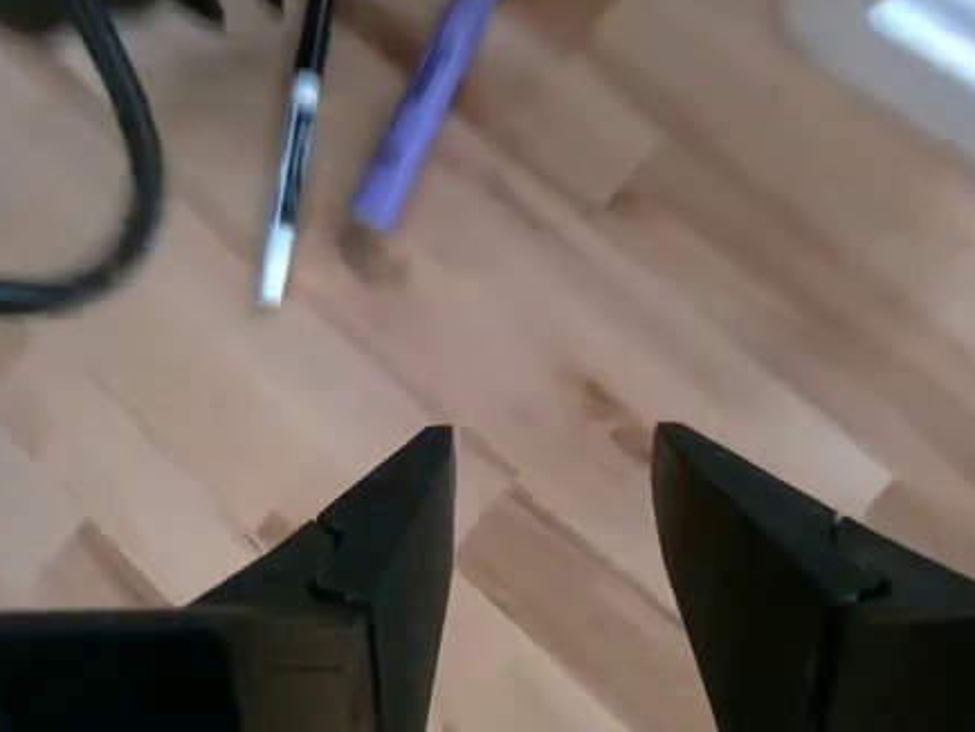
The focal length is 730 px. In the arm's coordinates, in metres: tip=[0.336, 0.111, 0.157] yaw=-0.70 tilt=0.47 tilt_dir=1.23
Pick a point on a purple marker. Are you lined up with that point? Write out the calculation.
Purple marker: pixel (392, 178)
Where the gripper would land: (600, 415)
Offset right in the picture ≈ -0.076 m
Offset up in the picture ≈ 0.090 m
Picture right, in the arm's axes = (cos(yaw), sin(yaw)) = (cos(-0.70), sin(-0.70)) = (0.765, -0.644)
Picture up, in the arm's axes = (-sin(yaw), cos(yaw)) = (0.644, 0.765)
Move = offset right * picture right + offset up * picture up = -0.076 * (0.765, -0.644) + 0.090 * (0.644, 0.765) = (0.000, 0.118) m
Goal = tip + move = (0.336, 0.111) + (0.000, 0.118) = (0.336, 0.229) m
Distance to move = sqrt(0.000^2 + 0.118^2) = 0.118 m
Lined up (within 0.02 m)? 0.118 >= 0.02, so no
